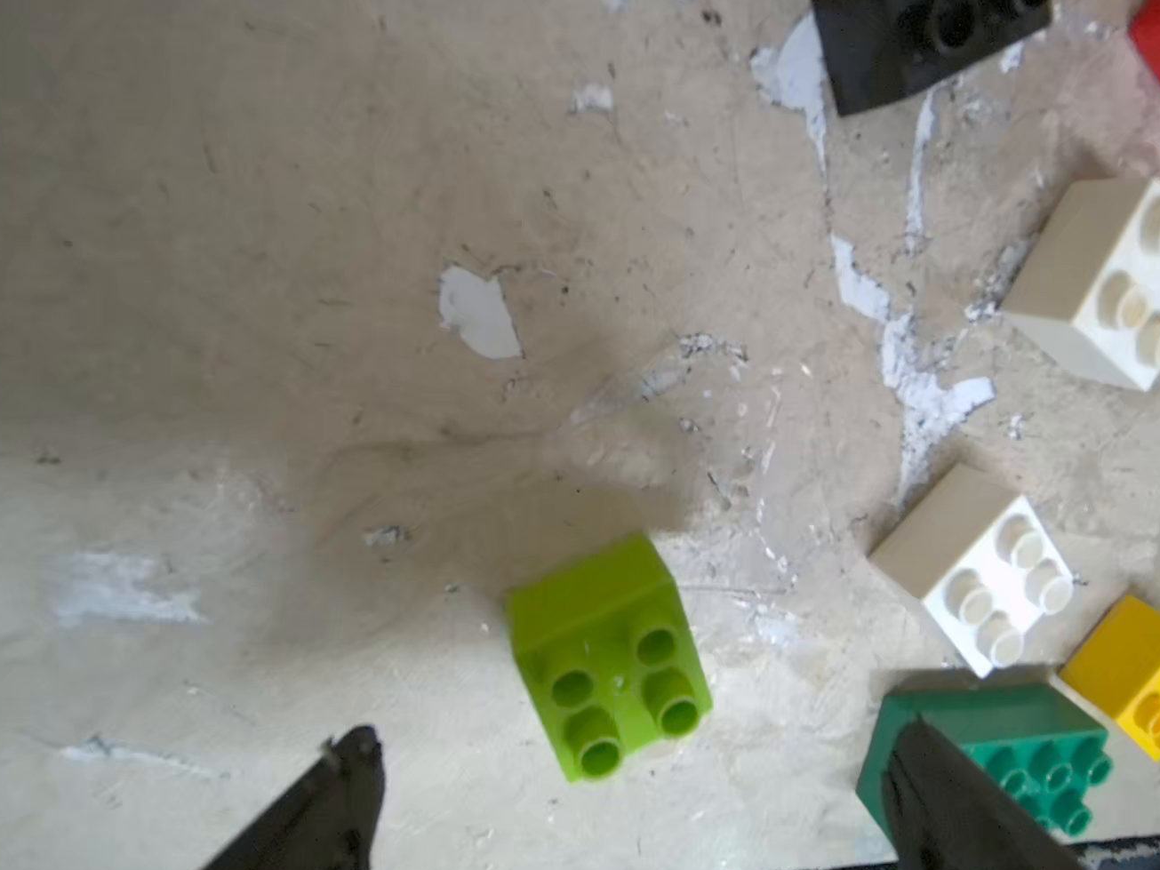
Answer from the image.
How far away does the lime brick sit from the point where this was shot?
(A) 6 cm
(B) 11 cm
(B)
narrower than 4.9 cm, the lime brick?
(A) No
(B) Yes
(B)
